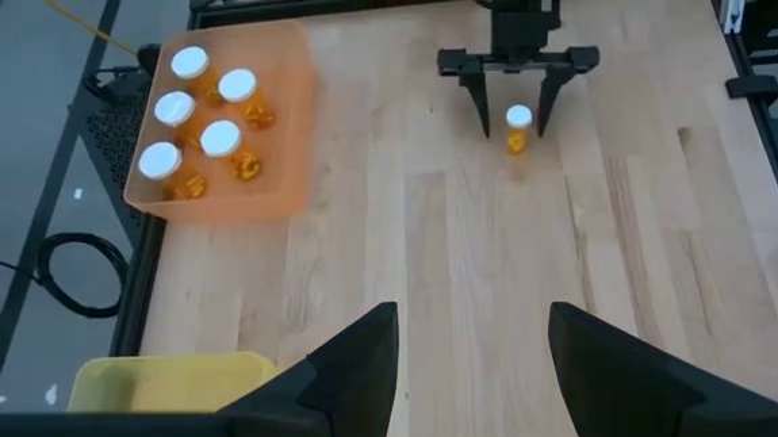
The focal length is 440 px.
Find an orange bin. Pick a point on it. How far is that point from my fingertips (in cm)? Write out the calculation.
Where the fingertips would meet: pixel (476, 324), depth ~ 11.0 cm
Orange bin: pixel (265, 48), depth ~ 57.9 cm
Ahead = object depth - fingertip depth = 57.9 - 11.0 = 46.9 cm
Right of the fingertips ~ -23.7 cm
Down from the fingertips ~ -28.5 cm
Straight-line distance = sqrt(ahead**2 + right**2 + down**2) = sqrt(46.9**2 + (-23.7)**2 + (-28.5)**2) = 59.8 cm
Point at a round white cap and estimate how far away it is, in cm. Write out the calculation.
Location: (221, 135)
Opposite edges: (200, 138), (240, 138)
Size in the image = 240 - 200 = 40 px
Physical size ~ 4.6 cm
Distance from the camera = focal length * physical size / size in the image = 440 * 4.6 / 40 = 50.6 cm
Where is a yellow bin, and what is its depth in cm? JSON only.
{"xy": [187, 383], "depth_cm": 46.1}
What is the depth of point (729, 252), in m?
0.461
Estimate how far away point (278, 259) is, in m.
0.506
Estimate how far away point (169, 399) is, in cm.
45.7
